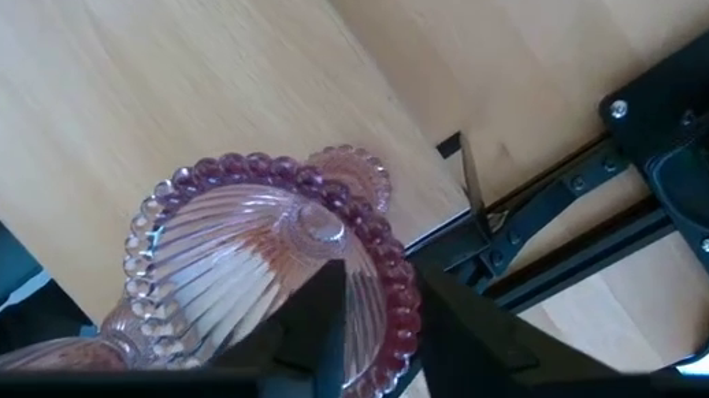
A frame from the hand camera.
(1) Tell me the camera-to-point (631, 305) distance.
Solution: 320 mm
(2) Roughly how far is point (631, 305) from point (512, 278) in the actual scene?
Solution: 86 mm
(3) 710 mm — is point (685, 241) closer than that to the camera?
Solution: Yes
